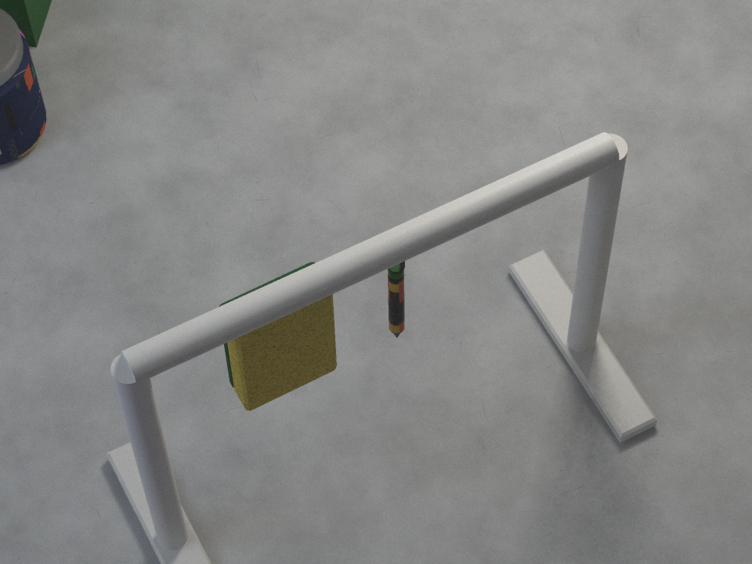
How far back from the lens is the sponge at pixel (283,352)?
I'd estimate 4.1 ft.
For this image, determine the depth of the spot at pixel (600,276).
4.5 ft from the camera.
Guess how far the pen at pixel (395,299) is from the lens.
Estimated at 4.1 ft.
Between the spot at pixel (525,272) and the spot at pixel (596,183), which is nearer the lens?
The spot at pixel (596,183) sits closer.
Judge whether the spot at pixel (41,95) lies more than 3 ft away from the camera.
Yes.
